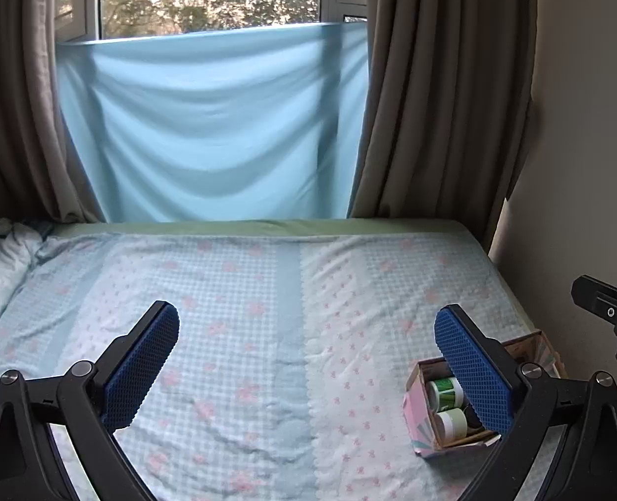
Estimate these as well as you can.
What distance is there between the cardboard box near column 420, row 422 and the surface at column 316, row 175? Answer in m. Somewhere around 0.938 metres.
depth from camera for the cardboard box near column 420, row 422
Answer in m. Roughly 0.444 metres.
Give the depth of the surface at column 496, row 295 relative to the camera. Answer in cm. Close to 71.8 centimetres.
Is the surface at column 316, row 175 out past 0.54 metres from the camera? yes
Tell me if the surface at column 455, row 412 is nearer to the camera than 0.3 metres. no
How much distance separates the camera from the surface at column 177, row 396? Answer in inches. Close to 20.7 inches.
